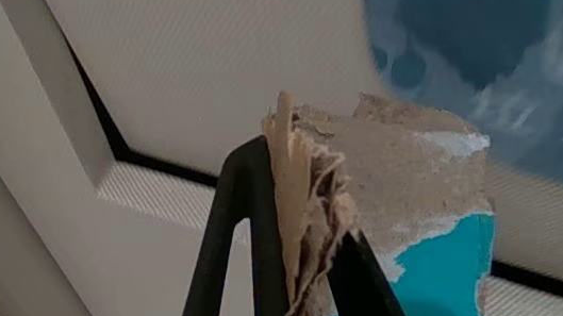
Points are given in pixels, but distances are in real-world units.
A straight line from pixel (x=319, y=92) to pixel (x=508, y=61) would be 4.3 centimeters long.
A straight line from pixel (x=168, y=304) to pixel (x=517, y=122) would be 19.9 centimeters long.
The distance from the camera to pixel (x=508, y=61) is 13.4 centimeters.
Out of pixel (x=218, y=114) and pixel (x=319, y=92), closest to the camera is pixel (x=319, y=92).
In this image, the depth of pixel (x=517, y=122) is roughly 14.7 centimeters.
